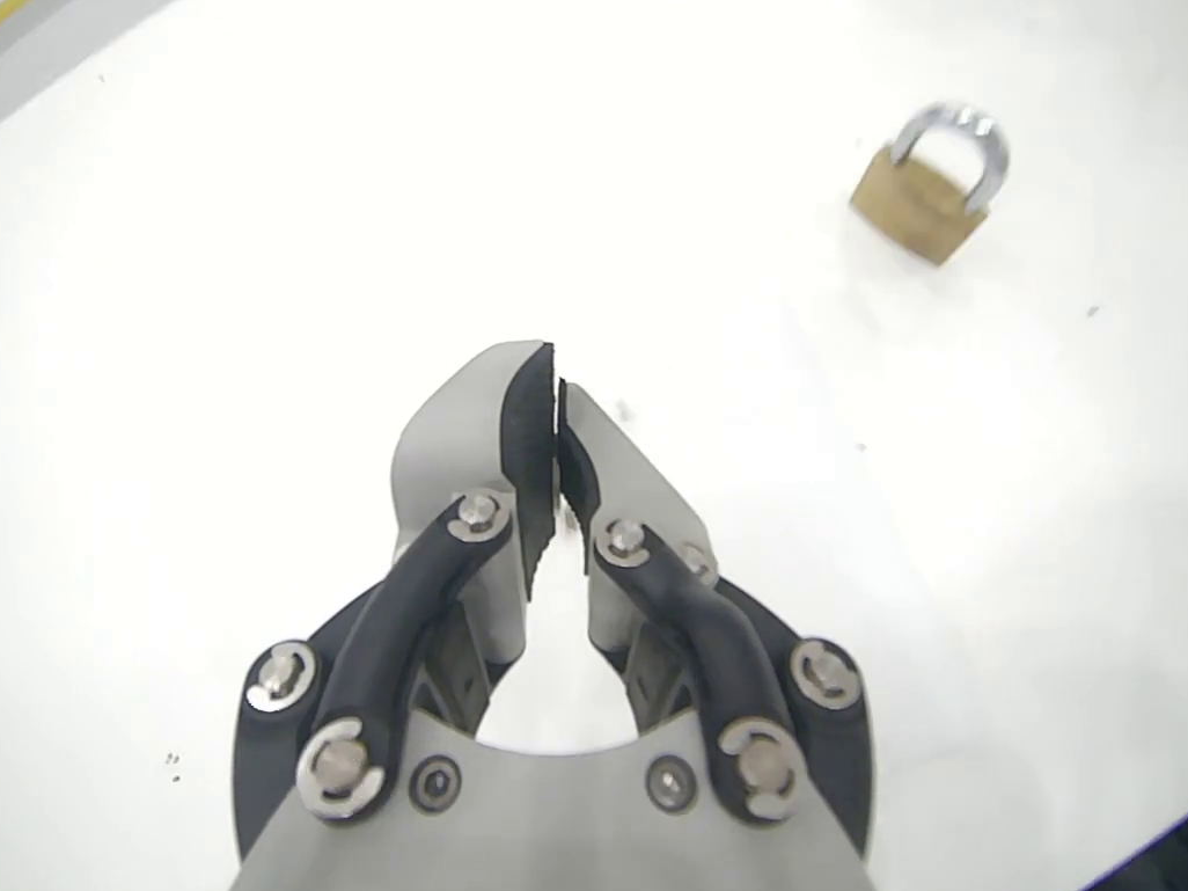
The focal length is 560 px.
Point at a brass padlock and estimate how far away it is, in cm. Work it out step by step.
Pixel: (908, 198)
Opposite edges: (886, 235), (993, 118)
Size in pixels = √((993 − 886)² + (235 − 118)²) = 159 px
Physical size ≈ 5.4 cm
Distance = focal length × physical size ÷ size in pixels = 560 × 5.4 ÷ 159 = 19.0 cm
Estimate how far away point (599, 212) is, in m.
0.24
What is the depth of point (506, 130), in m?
0.26
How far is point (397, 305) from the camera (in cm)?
24.8
